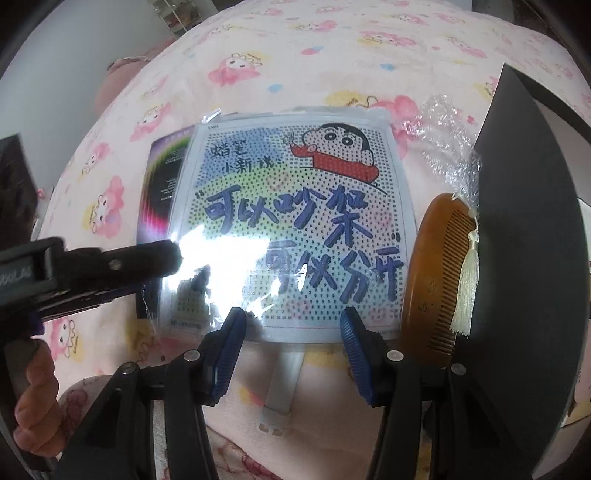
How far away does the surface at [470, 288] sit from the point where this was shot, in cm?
11.2 cm
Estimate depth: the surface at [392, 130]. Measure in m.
0.163 m
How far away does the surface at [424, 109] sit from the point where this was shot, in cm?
16.2 cm
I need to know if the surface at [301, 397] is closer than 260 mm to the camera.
Yes
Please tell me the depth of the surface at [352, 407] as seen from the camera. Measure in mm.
112 mm
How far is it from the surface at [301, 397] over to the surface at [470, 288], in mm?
128 mm
